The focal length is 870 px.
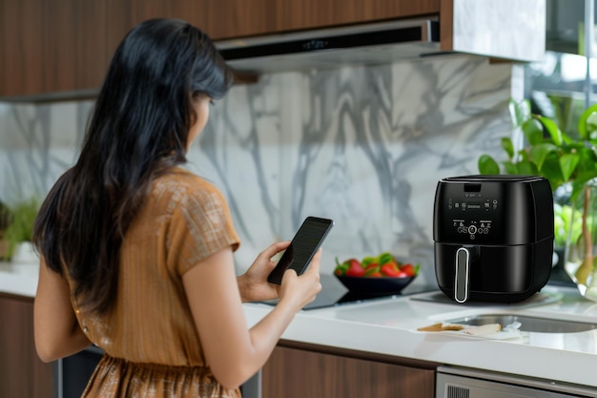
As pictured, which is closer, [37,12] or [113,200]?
[113,200]

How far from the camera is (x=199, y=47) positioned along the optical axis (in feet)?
4.10

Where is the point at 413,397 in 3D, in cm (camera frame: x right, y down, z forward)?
(23, 41, 178)

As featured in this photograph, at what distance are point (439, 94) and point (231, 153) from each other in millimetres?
848

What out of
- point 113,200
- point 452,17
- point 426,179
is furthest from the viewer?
point 426,179

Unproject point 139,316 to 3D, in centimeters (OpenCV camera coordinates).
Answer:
(-23, 17, 124)

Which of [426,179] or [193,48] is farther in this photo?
[426,179]

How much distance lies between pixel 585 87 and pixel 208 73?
59.1 inches

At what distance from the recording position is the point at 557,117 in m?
2.45

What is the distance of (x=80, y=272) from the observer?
126 centimetres

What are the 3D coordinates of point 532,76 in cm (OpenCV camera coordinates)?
(66, -34, 246)

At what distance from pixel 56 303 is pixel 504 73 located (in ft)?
4.80

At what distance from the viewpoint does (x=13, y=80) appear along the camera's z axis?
10.6 feet

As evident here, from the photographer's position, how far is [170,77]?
47.9 inches

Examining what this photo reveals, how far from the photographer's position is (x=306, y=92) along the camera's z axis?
2822 mm

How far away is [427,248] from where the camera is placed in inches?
99.8

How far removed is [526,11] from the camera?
7.51ft

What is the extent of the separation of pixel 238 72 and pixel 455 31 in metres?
0.98

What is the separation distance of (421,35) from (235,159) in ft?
3.85

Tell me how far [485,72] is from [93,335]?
4.85 ft

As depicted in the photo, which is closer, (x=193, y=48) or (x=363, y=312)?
(x=193, y=48)

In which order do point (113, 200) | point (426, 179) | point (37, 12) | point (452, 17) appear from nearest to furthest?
1. point (113, 200)
2. point (452, 17)
3. point (426, 179)
4. point (37, 12)

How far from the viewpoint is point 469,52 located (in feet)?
6.77
